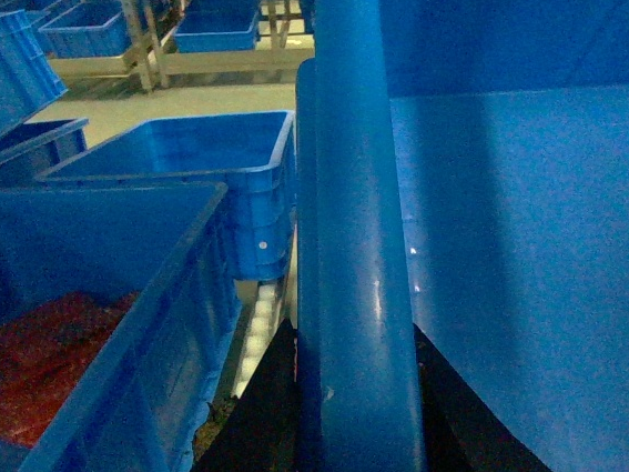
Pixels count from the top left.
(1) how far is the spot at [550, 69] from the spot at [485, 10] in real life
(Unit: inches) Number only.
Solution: 2.8
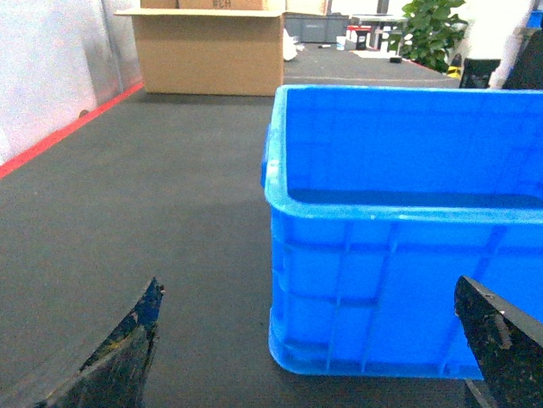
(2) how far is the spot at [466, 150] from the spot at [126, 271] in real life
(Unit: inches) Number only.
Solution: 19.5
